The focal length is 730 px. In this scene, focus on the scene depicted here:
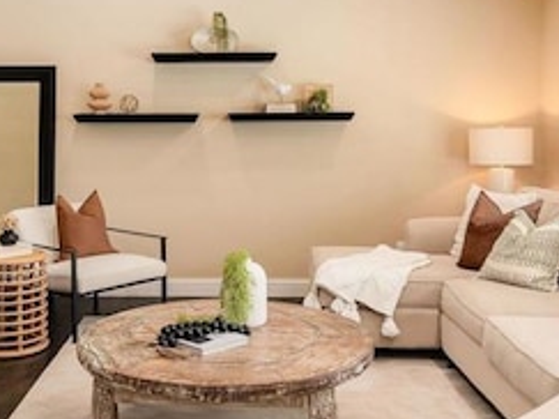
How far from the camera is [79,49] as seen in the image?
17.3 feet

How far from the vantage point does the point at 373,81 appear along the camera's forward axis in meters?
5.49

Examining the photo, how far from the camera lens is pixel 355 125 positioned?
5.51 metres

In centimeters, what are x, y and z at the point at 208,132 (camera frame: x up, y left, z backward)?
(59, 54, -541)

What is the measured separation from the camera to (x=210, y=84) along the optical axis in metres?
5.37

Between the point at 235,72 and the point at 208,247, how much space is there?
4.37ft

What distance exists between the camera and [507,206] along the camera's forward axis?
4.65 metres

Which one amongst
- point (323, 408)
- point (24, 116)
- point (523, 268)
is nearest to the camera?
point (323, 408)

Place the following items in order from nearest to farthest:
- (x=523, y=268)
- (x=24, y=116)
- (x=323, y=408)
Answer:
1. (x=323, y=408)
2. (x=523, y=268)
3. (x=24, y=116)

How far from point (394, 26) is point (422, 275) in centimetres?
212

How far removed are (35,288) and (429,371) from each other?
2245 mm

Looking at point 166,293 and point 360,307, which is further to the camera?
point 166,293

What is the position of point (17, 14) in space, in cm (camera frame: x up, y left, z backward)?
(146, 198, -523)

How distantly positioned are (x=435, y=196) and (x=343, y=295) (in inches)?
70.3

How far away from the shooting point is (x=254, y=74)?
5.40 metres

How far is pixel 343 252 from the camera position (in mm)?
4714

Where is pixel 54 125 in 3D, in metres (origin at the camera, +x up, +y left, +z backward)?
(0.63, 1.68, -5.28)

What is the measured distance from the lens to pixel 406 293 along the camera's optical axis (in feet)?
13.8

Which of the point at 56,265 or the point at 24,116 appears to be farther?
the point at 24,116

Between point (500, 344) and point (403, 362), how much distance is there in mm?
1029

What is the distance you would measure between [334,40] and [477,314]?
102 inches

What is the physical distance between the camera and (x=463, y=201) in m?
5.63

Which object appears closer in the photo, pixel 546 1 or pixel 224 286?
pixel 224 286
